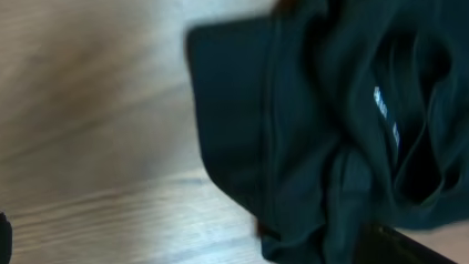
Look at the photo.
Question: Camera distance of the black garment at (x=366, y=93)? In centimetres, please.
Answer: Around 25.6 cm

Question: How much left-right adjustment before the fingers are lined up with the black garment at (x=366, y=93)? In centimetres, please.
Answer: Right: 13.1 cm

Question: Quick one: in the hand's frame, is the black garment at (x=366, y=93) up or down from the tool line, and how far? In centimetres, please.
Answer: Down: 3.3 cm

